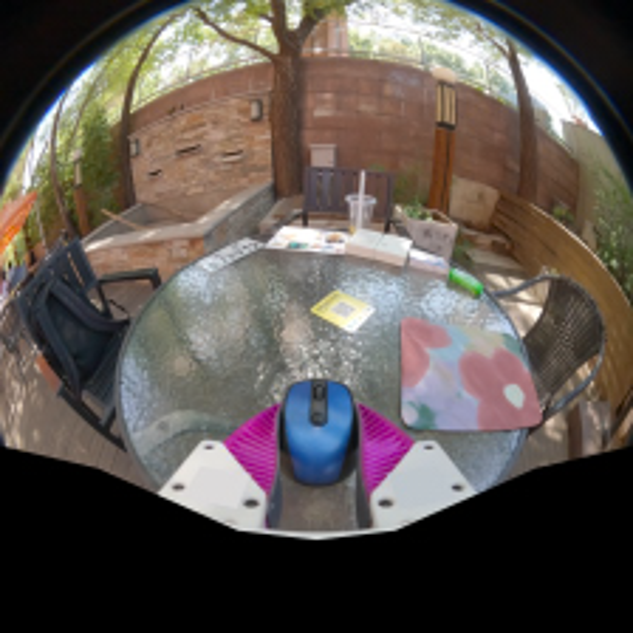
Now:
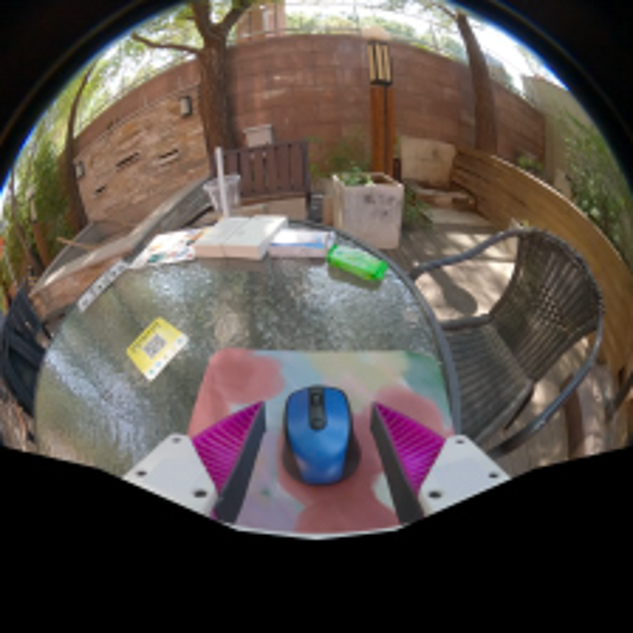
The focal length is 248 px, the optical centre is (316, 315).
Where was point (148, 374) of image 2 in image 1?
[347, 327]
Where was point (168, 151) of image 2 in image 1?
[232, 150]
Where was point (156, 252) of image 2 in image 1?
[295, 241]
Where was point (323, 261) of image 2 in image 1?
[444, 277]
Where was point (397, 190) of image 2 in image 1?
[451, 229]
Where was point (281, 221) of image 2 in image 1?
[410, 242]
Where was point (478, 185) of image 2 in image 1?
[516, 231]
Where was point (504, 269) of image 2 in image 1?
[530, 311]
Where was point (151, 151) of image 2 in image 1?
[214, 146]
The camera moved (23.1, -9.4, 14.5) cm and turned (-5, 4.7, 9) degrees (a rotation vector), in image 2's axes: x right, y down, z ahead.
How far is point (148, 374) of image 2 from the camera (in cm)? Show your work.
Same point in image 1: (347, 327)
Lens distortion: too large to triangulate
Depth ≈ 25.2 cm
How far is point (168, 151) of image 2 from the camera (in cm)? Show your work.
Same point in image 1: (232, 150)
Lens distortion: too large to triangulate
Depth ≈ 216.6 cm
